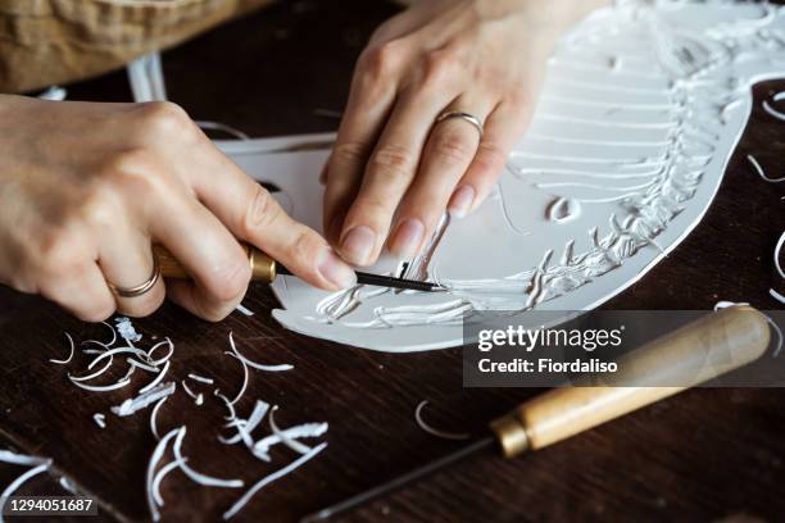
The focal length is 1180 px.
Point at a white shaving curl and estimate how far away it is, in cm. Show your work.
Position in the image: (271, 480)
Opposite edges: (223, 514), (325, 442)
Size in pixels = sqrt((325 - 223)^2 + (514 - 442)^2) = 125 px
Real size: about 4.1 cm
Distance = focal length * real size / size in pixels = 1180 * 4.1 / 125 = 38.7 cm
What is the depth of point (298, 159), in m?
0.529
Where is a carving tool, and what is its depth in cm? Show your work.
Position in the image: (273, 269)
Opposite edges: (153, 254), (440, 287)
Size in pixels = sqrt((440 - 153)^2 + (287 - 254)^2) = 289 px
Real size: about 10.6 cm
Distance = focal length * real size / size in pixels = 1180 * 10.6 / 289 = 43.3 cm
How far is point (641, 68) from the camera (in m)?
0.563
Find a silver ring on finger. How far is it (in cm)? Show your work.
Position in the image: (137, 287)
Opposite edges: (116, 295), (159, 273)
Size in pixels = sqrt((159 - 116)^2 + (295 - 273)^2) = 48 px
Real size: about 1.8 cm
Distance = focal length * real size / size in pixels = 1180 * 1.8 / 48 = 44.2 cm
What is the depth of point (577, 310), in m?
0.441
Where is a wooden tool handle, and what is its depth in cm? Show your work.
Position in the image: (638, 378)
Opposite edges: (499, 440), (766, 322)
Size in pixels = sqrt((766 - 499)^2 + (440 - 322)^2) = 292 px
Real size: about 9.8 cm
Distance = focal length * real size / size in pixels = 1180 * 9.8 / 292 = 39.6 cm
